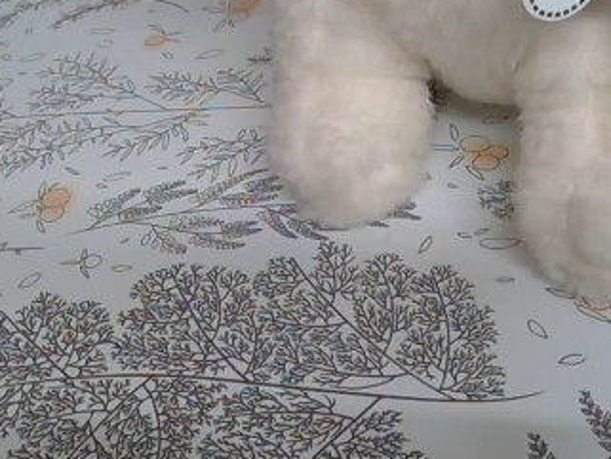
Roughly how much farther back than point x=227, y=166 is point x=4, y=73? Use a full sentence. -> From the camera, point x=4, y=73 is more distant than point x=227, y=166 by 0.062 metres.
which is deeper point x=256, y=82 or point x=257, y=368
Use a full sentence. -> Of the pair point x=256, y=82 and point x=257, y=368, the one farther out is point x=256, y=82.
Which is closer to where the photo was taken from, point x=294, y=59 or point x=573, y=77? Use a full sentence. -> Comparing point x=294, y=59 and point x=573, y=77, the smaller distance from the camera belongs to point x=573, y=77.
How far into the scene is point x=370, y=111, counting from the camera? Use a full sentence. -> The picture puts point x=370, y=111 at a depth of 0.212 metres.
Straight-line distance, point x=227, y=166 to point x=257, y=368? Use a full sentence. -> Going straight from point x=227, y=166 to point x=257, y=368 covers 0.086 metres.
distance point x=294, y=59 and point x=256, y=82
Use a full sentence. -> Point x=256, y=82 lies at a distance from point x=294, y=59 of about 0.075 metres.
